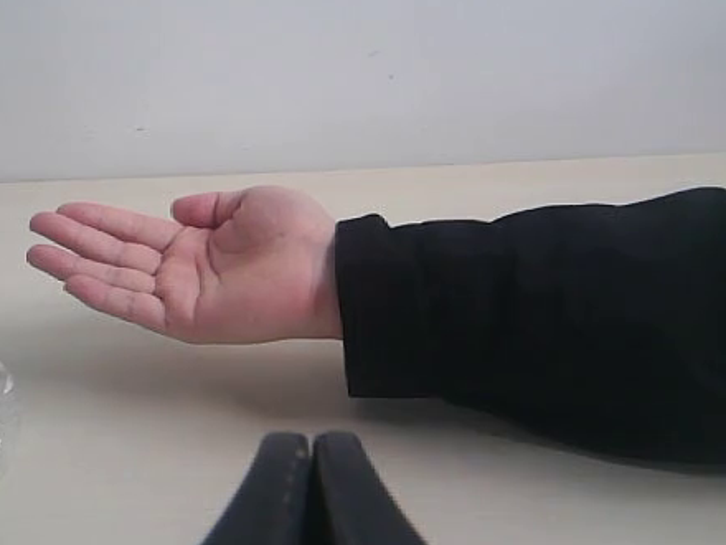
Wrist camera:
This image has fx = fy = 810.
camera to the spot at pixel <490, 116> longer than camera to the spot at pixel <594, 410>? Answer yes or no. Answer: Yes.
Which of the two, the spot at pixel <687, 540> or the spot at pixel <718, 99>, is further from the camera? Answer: The spot at pixel <718, 99>.
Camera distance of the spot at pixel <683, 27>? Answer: 0.666 meters.
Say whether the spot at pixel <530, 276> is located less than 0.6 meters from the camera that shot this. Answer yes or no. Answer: Yes.
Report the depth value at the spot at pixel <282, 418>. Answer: 0.427 meters.
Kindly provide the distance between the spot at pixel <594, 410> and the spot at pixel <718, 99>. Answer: 0.441 meters.
